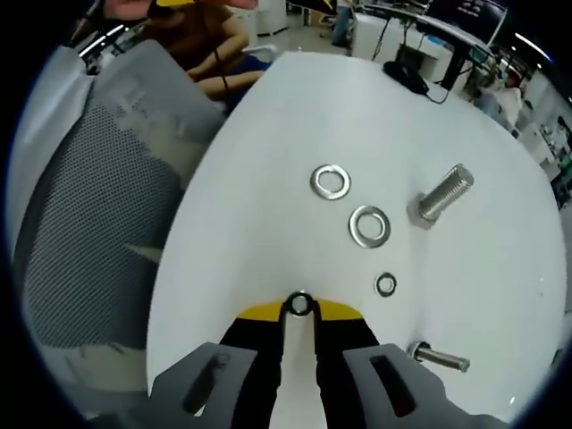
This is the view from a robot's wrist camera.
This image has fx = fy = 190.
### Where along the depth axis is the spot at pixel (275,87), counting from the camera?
24.1 cm

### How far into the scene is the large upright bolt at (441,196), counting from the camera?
10.9 cm

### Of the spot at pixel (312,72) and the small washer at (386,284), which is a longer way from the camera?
the spot at pixel (312,72)

